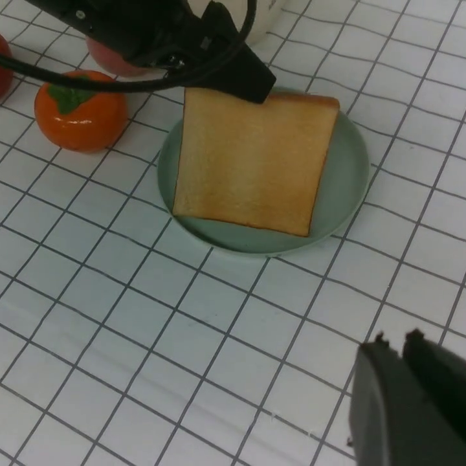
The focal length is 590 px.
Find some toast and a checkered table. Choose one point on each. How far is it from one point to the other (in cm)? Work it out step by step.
Toast: at (256, 162), depth ≈ 49.1 cm
Checkered table: at (61, 258), depth ≈ 52.9 cm
Difference across the image ≈ 18.8 cm
Depth difference = 52.9 − 49.1 = 3.8 cm
Distance = √(difference across the image² + depth difference²) = √(18.8² + 3.8²) = 19.2 cm
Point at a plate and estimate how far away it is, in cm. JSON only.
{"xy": [347, 175], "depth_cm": 51.9}
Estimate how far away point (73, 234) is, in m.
0.54
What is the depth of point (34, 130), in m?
0.61
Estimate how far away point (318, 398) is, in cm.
43.4
